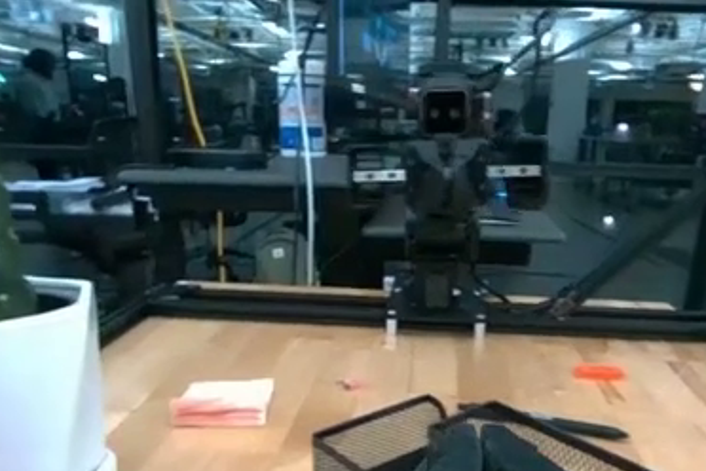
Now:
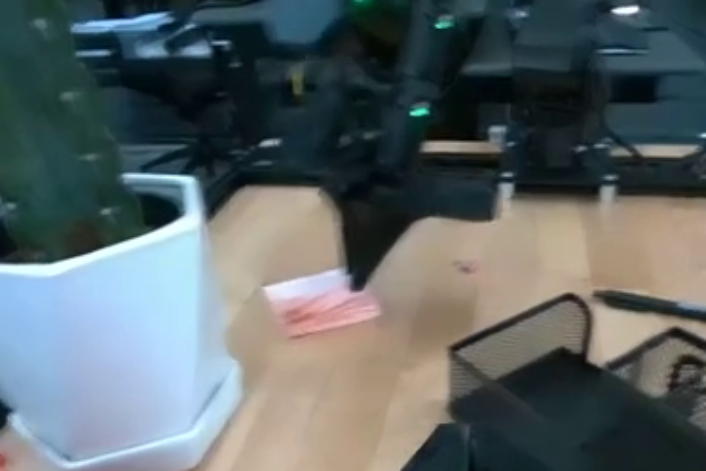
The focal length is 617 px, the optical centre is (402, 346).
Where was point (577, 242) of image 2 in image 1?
[450, 368]
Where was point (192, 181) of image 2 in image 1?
[89, 285]
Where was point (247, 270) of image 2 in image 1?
[139, 384]
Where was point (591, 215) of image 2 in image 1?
[465, 348]
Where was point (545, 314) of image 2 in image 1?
[404, 412]
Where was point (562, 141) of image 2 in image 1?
[440, 286]
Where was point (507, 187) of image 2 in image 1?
[392, 322]
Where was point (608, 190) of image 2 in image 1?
[480, 328]
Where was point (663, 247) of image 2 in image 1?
[523, 372]
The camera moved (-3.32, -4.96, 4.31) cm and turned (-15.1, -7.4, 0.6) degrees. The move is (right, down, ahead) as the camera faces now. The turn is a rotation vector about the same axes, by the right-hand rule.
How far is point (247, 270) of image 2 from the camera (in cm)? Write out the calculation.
Match in image 1: (139, 384)
Lens distortion: small
Corrected for the turn = (139, 384) rotated by (15.1, 7.4, -0.6) degrees = (225, 224)
Disparity in y = 224 − 270 = -46 px
Pixels from centre = 224 − 346 = -122 px
Depth = (focal length × move down − pixels from centre × move ahead) ÷ disparity = (617 × (-4.96) − (-122) × 4.31) ÷ (-46) = (-3060.32 − (-525.82)) ÷ (-46) = -2534.5 ÷ (-46) = 55.1 cm
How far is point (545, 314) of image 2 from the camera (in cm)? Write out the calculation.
Match in image 1: (404, 412)
Lens distortion: small
Corrected for the turn = (404, 412) rotated by (15.1, 7.4, -0.6) degrees = (485, 248)
Disparity in y = 248 − 314 = -66 px
Pixels from centre = 248 − 346 = -98 px
Depth = (focal length × move down − pixels from centre × move ahead) ÷ disparity = (617 × (-4.96) − (-98) × 4.31) ÷ (-66) = (-3060.32 − (-422.38)) ÷ (-66) = -2637.94 ÷ (-66) = 40.0 cm
